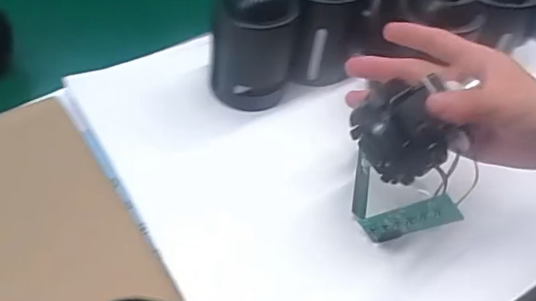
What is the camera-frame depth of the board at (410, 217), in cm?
35.1
